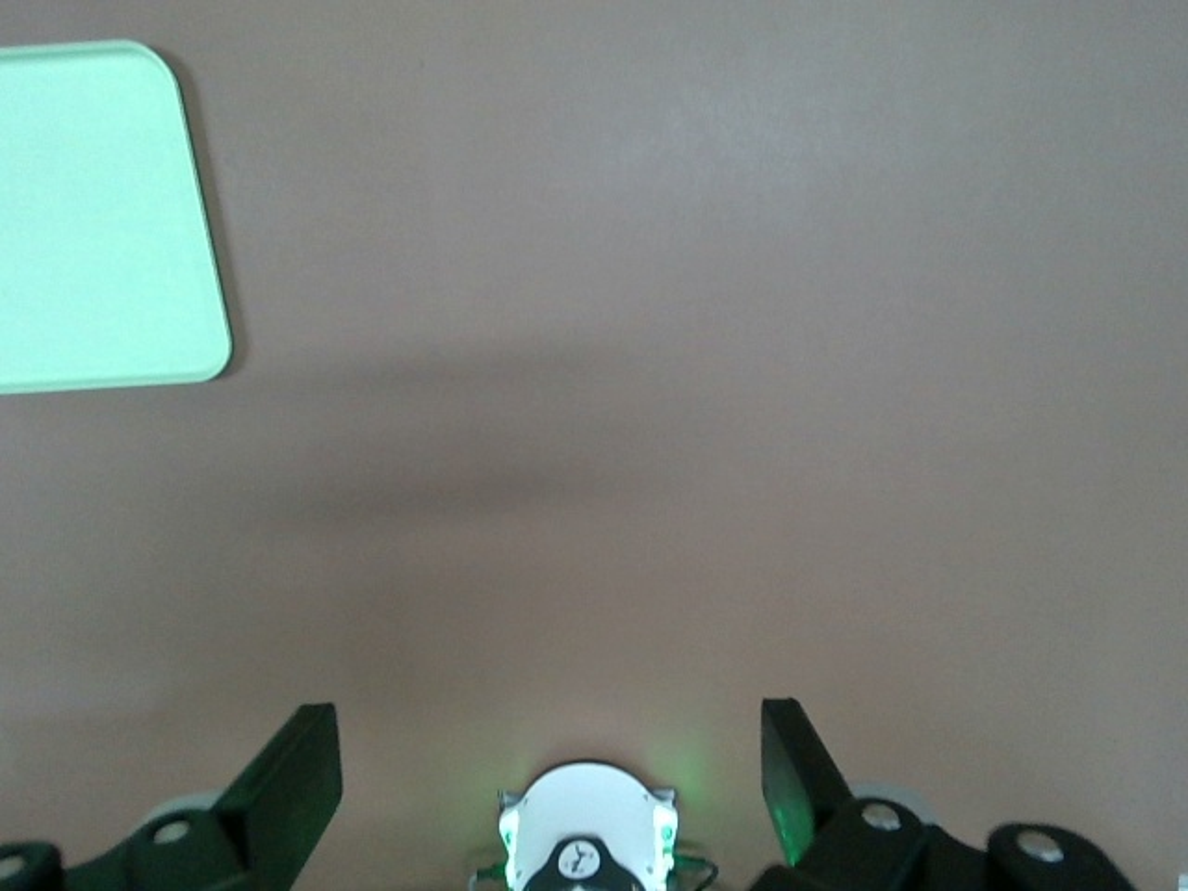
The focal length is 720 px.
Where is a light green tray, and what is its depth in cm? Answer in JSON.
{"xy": [108, 277], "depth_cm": 60.6}
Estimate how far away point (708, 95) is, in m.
0.559
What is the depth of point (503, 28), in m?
0.548
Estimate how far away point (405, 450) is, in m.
0.651
